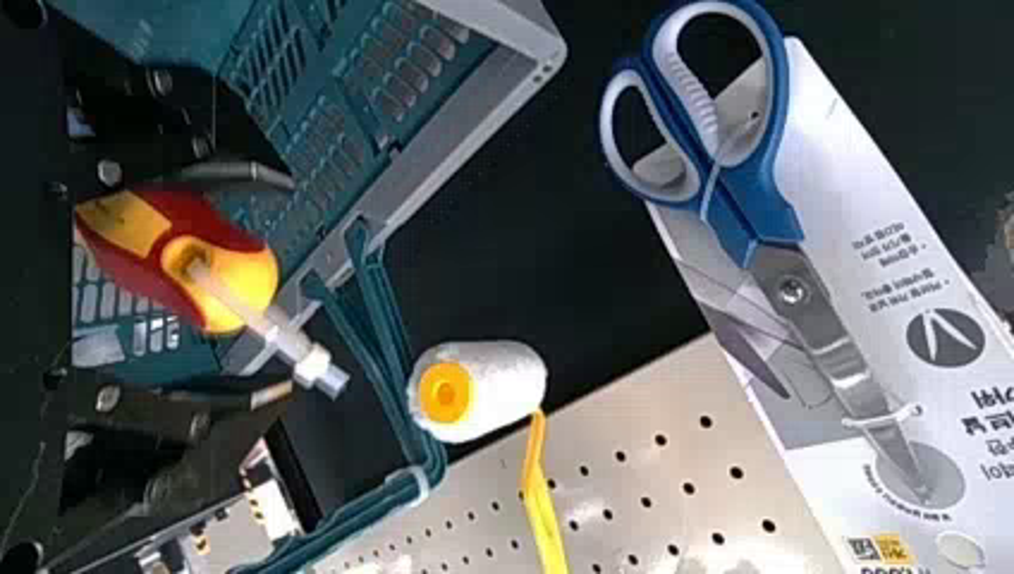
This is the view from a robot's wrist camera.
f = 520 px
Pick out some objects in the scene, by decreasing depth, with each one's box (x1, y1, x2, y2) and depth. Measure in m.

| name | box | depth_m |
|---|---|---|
| white pegboard | [313, 337, 842, 574] | 0.289 |
| yellow plastic strip | [521, 411, 569, 574] | 0.252 |
| teal plastic basket | [53, 0, 495, 385] | 0.245 |
| blue scissors | [600, 0, 930, 500] | 0.169 |
| scissors packaging card | [648, 38, 1014, 574] | 0.146 |

